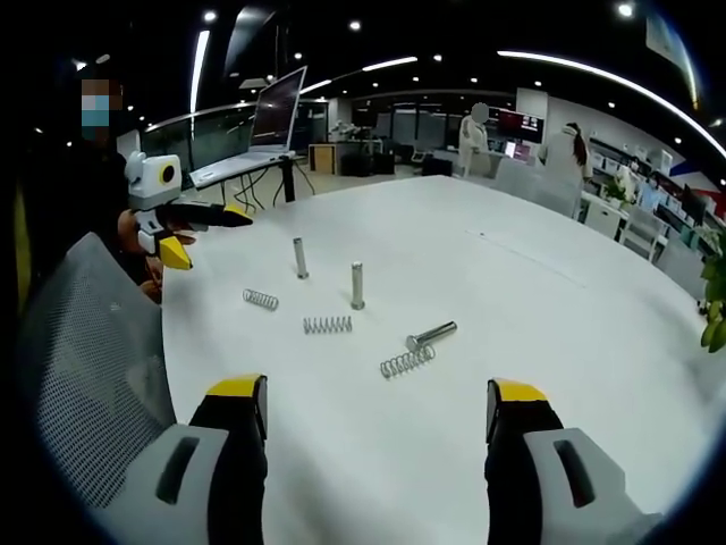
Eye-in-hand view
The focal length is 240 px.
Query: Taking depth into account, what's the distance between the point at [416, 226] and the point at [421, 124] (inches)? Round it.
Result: 231 in
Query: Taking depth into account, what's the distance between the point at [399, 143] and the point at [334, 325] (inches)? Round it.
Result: 246 in
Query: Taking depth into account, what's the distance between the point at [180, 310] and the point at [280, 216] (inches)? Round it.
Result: 14 in
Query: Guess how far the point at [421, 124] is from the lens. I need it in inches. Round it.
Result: 196 in
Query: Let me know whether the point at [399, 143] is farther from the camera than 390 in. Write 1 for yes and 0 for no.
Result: 0
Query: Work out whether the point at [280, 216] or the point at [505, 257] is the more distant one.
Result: the point at [280, 216]
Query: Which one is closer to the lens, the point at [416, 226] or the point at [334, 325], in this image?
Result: the point at [334, 325]
